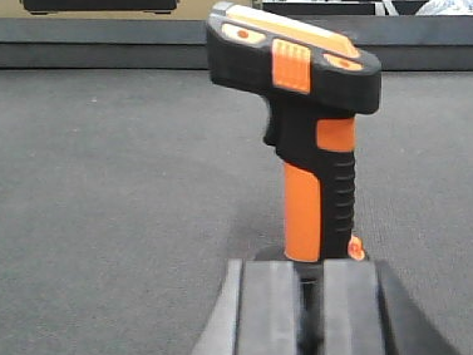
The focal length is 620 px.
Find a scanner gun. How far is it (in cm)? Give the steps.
Location: (304, 126)
Edge pixels: (293, 19), (293, 259)
Size in pixels = 259 - 19 = 240 px
Real size: about 14.7 cm
Depth = focal length * real size / size in pixels = 620 * 14.7 / 240 = 38.0 cm
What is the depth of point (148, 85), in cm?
89.8
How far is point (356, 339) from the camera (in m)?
0.09
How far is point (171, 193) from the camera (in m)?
0.55
